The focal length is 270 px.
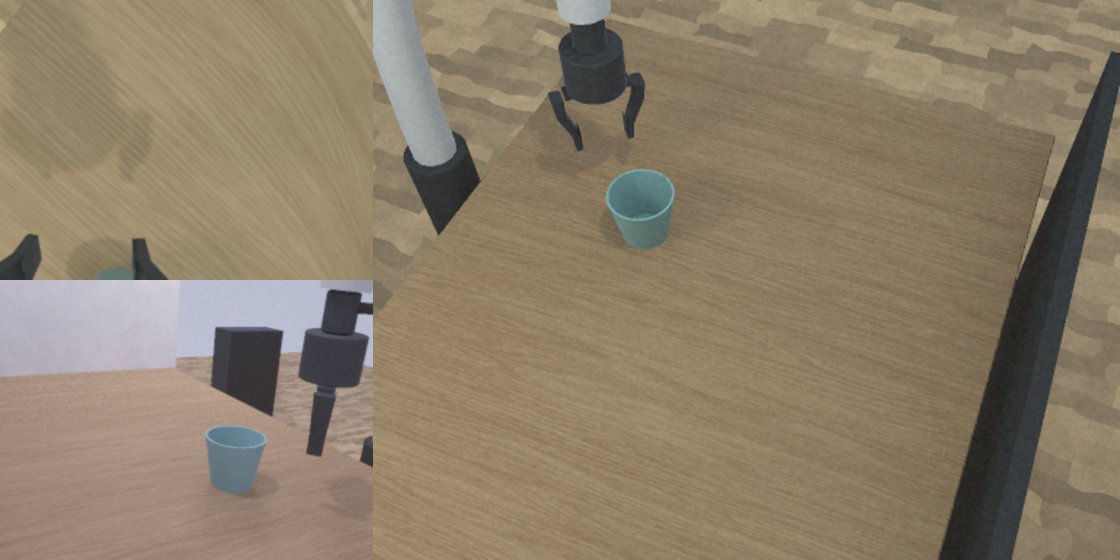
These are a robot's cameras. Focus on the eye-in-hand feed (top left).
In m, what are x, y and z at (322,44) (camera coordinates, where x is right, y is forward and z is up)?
(0.139, 0.237, 0.094)

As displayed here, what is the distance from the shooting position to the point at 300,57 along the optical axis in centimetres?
23.5

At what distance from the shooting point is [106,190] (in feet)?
0.748

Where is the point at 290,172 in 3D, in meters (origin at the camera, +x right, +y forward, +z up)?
(0.105, 0.257, -0.030)

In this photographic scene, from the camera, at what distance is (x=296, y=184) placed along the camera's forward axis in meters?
0.262

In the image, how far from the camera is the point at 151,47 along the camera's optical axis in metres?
0.210

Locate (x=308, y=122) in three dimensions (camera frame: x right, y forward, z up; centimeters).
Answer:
(12.1, 25.0, 1.9)

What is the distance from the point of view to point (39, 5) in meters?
0.184

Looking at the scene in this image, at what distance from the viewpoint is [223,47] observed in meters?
0.221

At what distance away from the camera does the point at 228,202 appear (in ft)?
0.825

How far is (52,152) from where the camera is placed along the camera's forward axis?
0.212 m

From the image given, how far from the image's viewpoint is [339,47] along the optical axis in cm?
24.1
